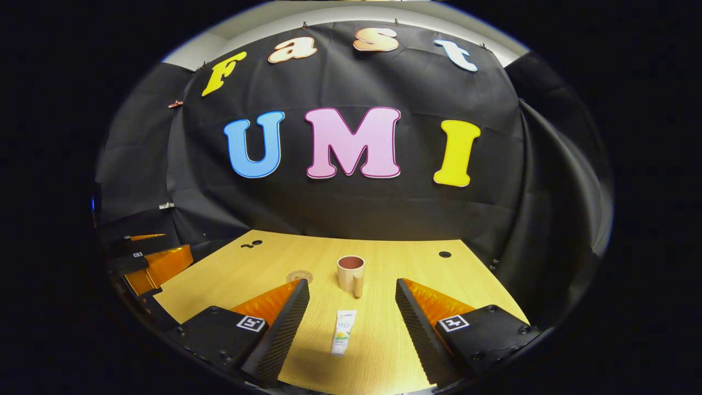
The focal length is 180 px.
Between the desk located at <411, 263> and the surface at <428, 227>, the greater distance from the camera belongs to the surface at <428, 227>.
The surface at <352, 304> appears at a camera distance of 39.2cm.
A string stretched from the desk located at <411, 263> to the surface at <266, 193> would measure 68.3cm.
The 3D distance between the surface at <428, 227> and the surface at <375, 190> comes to 30.0cm.
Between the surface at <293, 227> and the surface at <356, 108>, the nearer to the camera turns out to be the surface at <356, 108>.
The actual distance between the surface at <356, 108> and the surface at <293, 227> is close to 65.6cm.
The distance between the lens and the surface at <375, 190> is 66.7cm.
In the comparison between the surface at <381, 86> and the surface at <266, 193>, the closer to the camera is the surface at <381, 86>.
